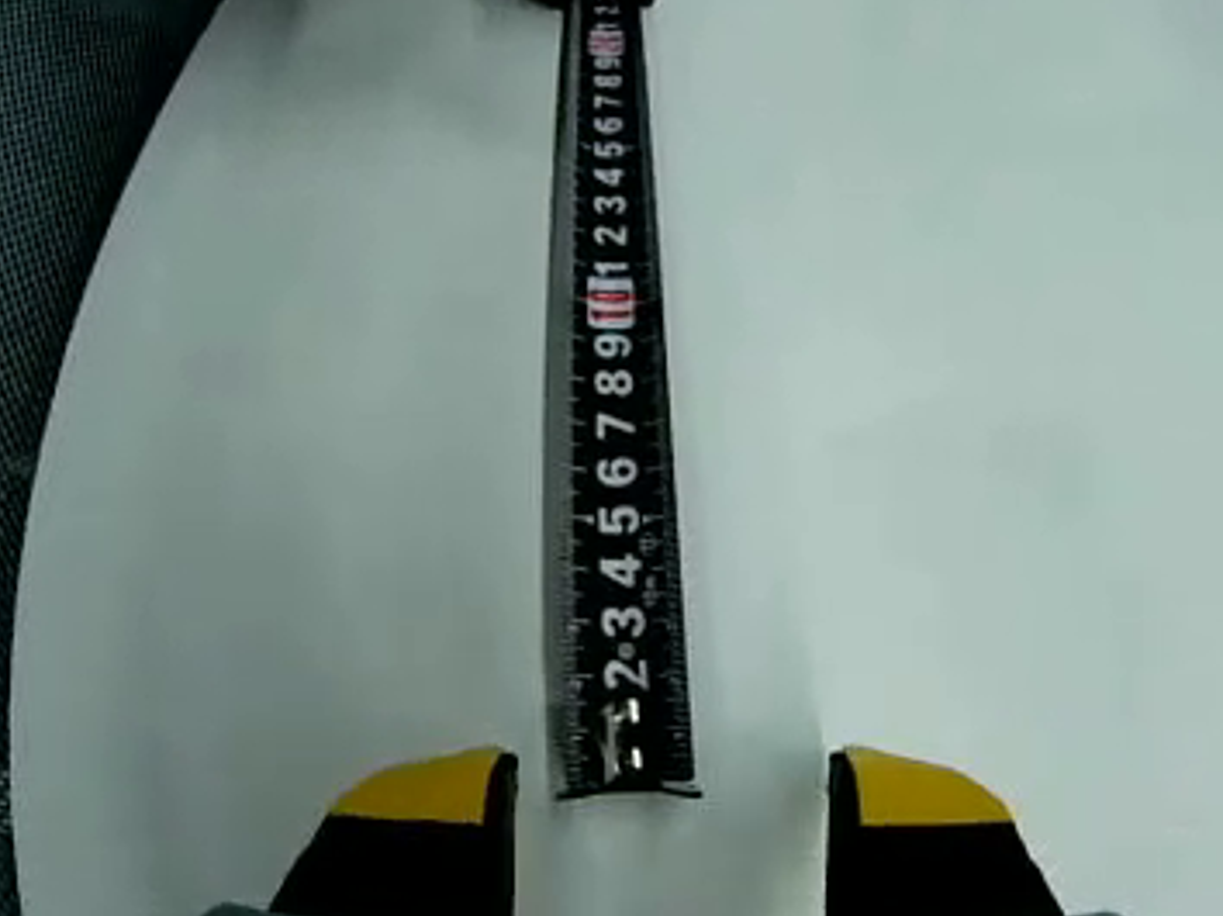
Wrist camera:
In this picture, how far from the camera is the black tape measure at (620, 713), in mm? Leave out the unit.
121
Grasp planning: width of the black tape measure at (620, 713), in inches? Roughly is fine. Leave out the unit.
1
